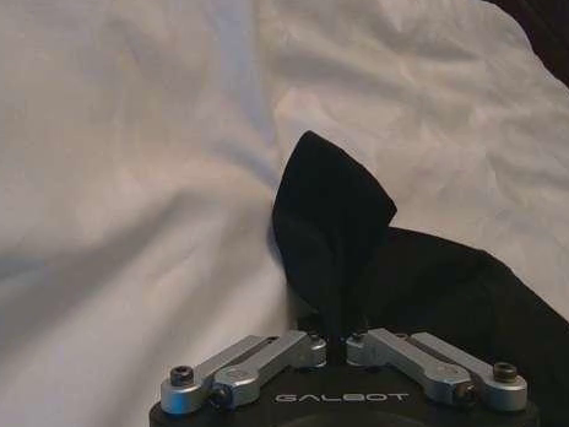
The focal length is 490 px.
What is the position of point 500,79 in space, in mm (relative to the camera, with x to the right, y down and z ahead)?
(336, -209, 739)

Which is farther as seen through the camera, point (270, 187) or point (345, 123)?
point (345, 123)

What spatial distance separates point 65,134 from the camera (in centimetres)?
16.4

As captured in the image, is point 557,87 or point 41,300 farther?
point 557,87

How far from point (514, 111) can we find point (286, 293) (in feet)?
1.970

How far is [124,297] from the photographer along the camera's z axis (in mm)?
153

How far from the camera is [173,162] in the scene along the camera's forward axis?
0.194 meters

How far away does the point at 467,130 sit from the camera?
0.494m

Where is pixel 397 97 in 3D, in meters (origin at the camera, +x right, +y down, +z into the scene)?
(0.092, -0.093, 0.387)

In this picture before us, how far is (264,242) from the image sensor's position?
0.207 metres

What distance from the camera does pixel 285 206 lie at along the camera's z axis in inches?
8.82

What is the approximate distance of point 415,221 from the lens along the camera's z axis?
0.293 meters

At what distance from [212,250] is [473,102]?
480mm

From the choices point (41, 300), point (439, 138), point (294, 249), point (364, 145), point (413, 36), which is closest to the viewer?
point (41, 300)

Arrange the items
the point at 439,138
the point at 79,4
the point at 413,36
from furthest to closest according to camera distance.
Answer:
the point at 413,36 > the point at 439,138 > the point at 79,4

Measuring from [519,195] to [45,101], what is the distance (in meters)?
0.433

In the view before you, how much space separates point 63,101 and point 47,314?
74mm

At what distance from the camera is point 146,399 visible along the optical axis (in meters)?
0.141

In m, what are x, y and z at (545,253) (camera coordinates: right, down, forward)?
(0.223, 0.034, 0.404)

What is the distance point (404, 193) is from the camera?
29.9 cm

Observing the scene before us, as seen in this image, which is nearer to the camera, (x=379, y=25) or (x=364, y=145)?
(x=364, y=145)

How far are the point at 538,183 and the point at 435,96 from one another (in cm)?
17.7

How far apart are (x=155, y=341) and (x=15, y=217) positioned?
0.179 feet
